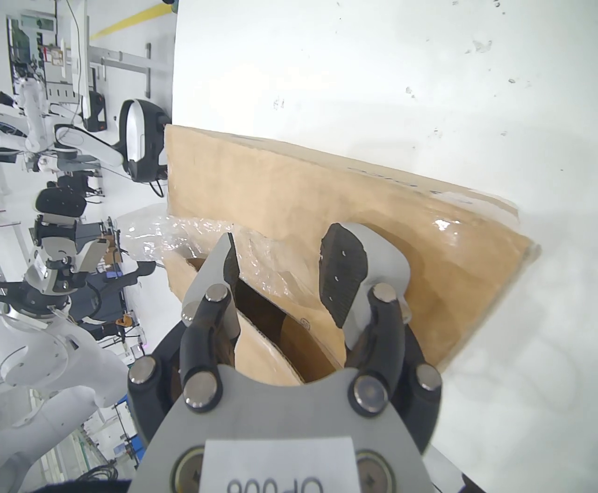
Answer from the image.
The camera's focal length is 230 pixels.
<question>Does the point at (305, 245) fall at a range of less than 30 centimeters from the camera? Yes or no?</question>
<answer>Yes.</answer>
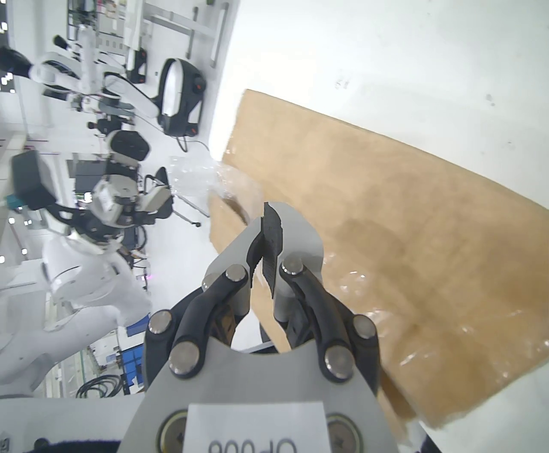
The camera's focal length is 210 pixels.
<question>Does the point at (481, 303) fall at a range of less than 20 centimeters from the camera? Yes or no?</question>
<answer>Yes.</answer>
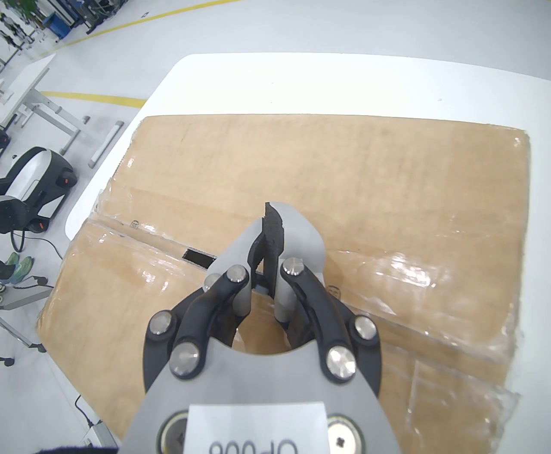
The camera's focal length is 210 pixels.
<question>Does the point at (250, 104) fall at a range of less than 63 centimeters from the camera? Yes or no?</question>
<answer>Yes.</answer>
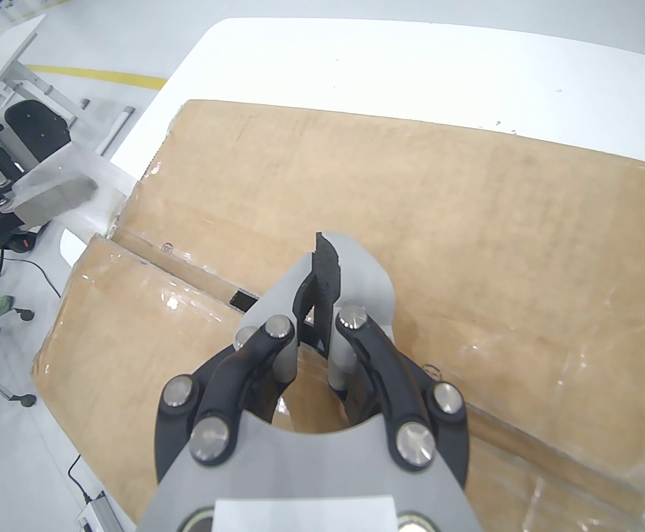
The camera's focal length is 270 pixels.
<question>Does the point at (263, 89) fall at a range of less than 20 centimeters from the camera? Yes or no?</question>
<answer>No.</answer>
